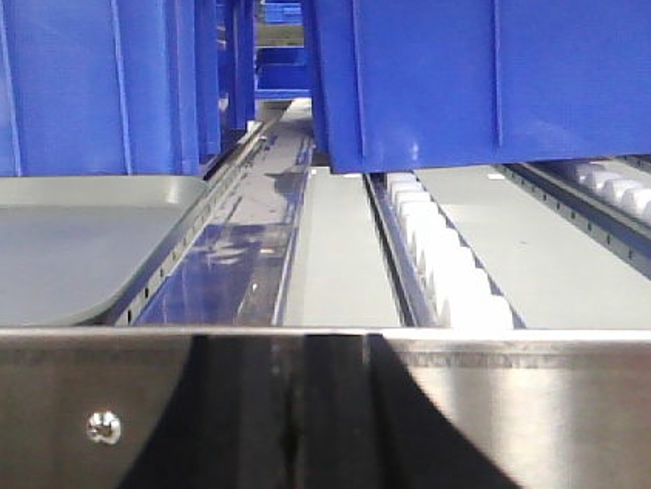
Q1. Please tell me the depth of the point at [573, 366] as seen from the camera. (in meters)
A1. Around 0.194 meters

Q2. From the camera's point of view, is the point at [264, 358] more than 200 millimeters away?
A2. Nope

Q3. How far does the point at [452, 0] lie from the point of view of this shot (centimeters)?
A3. Around 54.8 centimeters

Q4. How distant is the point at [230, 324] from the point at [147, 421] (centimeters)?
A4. Around 6.2 centimeters

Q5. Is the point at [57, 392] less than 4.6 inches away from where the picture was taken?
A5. Nope

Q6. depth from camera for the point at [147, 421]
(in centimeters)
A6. Around 20.0 centimeters

